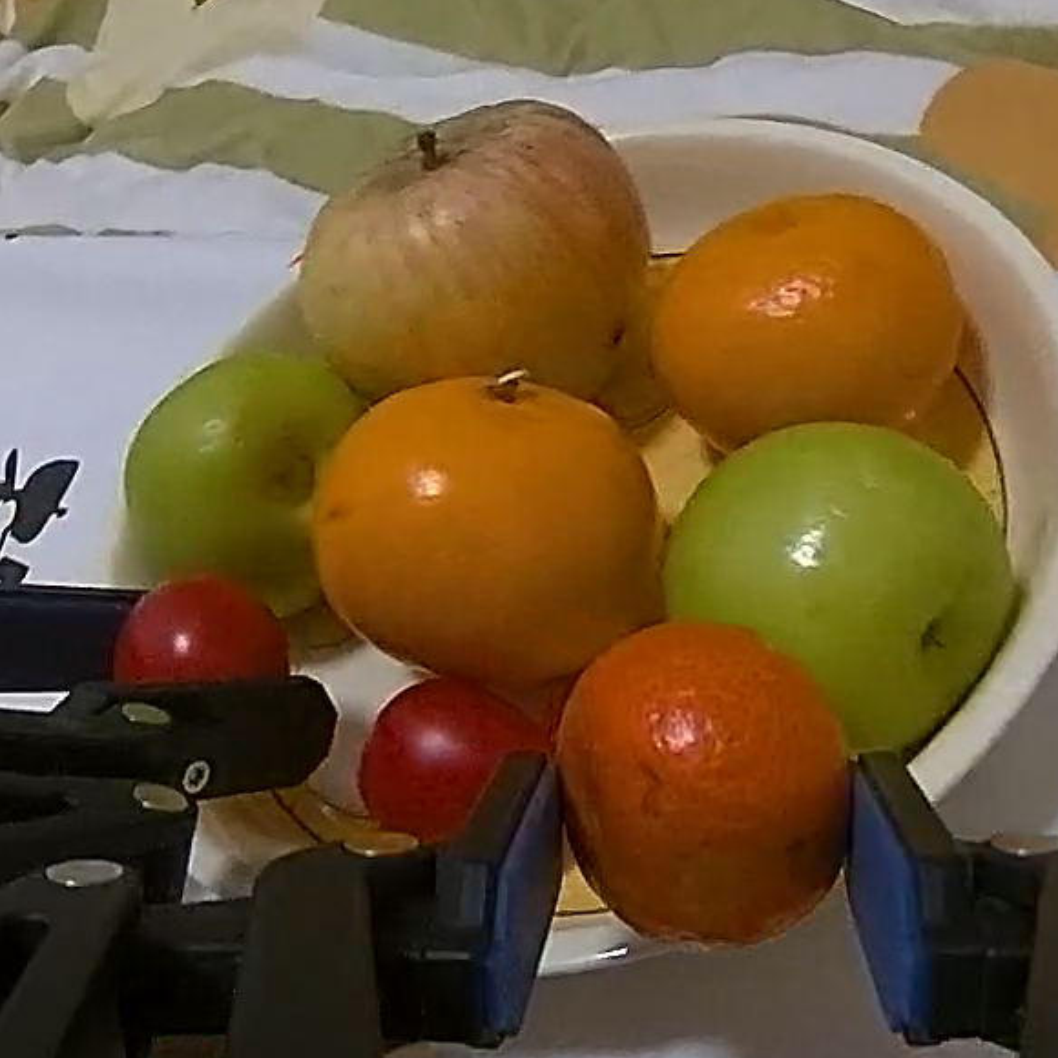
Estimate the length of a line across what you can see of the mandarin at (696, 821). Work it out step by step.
Physical size ≈ 3.3 cm
Edge pixels: (686, 943), (714, 625)
Apparent size = √((714 − 686)² + (943 − 625)²) = 319 px
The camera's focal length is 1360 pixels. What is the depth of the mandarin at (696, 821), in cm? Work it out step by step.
Depth = focal length × physical size ÷ apparent size = 1360 × 3.3 ÷ 319 = 14.1 cm
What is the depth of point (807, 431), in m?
0.214
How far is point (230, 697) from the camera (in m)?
0.190
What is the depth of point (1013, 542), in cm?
24.0
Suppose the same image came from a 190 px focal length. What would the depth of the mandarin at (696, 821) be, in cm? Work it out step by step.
Depth = focal length × physical size ÷ apparent size = 190 × 3.3 ÷ 319 = 2.0 cm
